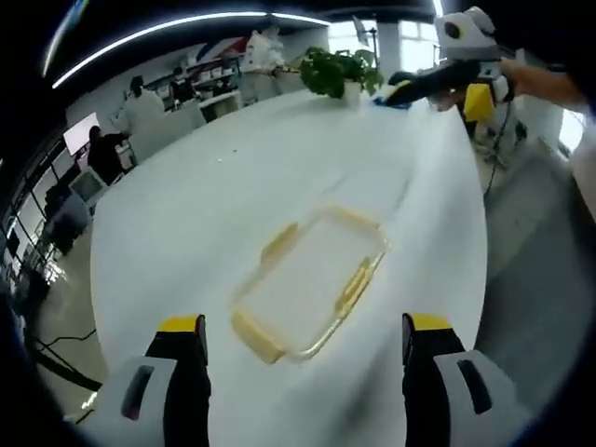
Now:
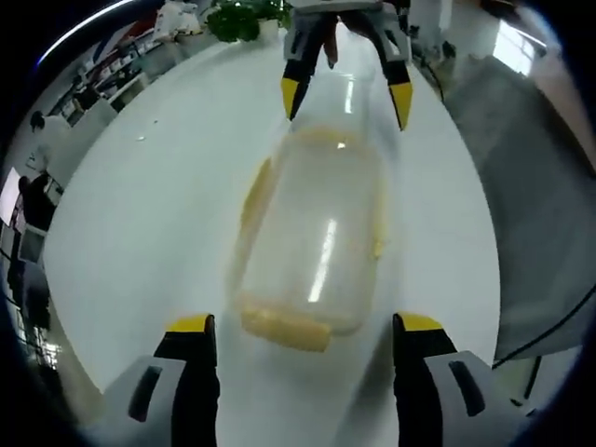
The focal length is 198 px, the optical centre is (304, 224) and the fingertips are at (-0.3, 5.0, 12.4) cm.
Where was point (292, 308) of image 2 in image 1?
[266, 325]
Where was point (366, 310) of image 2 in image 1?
[315, 348]
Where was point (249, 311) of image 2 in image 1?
[237, 314]
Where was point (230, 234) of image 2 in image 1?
[249, 264]
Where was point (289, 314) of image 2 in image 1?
[262, 327]
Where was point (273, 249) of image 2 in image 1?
[273, 285]
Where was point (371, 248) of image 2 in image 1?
[340, 304]
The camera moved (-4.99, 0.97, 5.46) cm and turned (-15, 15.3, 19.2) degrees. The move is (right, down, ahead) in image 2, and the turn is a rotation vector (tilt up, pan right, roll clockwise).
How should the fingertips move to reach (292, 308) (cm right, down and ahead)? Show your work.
Same point in image 1: (266, 325)
Lens distortion: noticeable, but triangulation still works here
Without the rotation = (266, 325) rotated by (15, -15.3, -19.2) degrees = (242, 286)
Parallax in x = 242 − 292 = -50 px
Pixels from centre = 242 − 304 = -62 px
Depth = (focal length × move right − pixels from centre × move ahead) ÷ parallax = (198 × (-4.99) − (-62) × 5.46) ÷ (-50) = (-988.02 − (-338.52)) ÷ (-50) = -649.5 ÷ (-50) = 13.0 cm
Right of the camera ≈ -0.8 cm
Down from the camera ≈ 6.0 cm
From the fingertips = (right, down, depth) − fingertips = (-0.8, 6.0, 13.0) − (-0.3, 5.0, 12.4) = (-0.5, 1.0, 0.6) cm
Would closing now pinch that exact spot? maybe
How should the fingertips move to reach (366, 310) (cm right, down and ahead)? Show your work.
Same point in image 1: (315, 348)
Lens distortion: noticeable, but triangulation still works here
Without the rotation = (315, 348) rotated by (15, -15.3, -19.2) degrees = (292, 284)
Parallax in x = 292 − 366 = -74 px
Pixels from centre = 292 − 304 = -12 px
Depth = (focal length × move right − pixels from centre × move ahead) ÷ parallax = (198 × (-4.99) − (-12) × 5.46) ÷ (-74) = (-988.02 − (-65.52)) ÷ (-74) = -922.5 ÷ (-74) = 12.5 cm
Right of the camera ≈ 4.4 cm
Down from the camera ≈ 6.1 cm
From the fingertips = (right, down, depth) − fingertips = (4.4, 6.1, 12.5) − (-0.3, 5.0, 12.4) = (4.7, 1.1, 0.1) cm
Would closing now pinch that exact spot? maybe
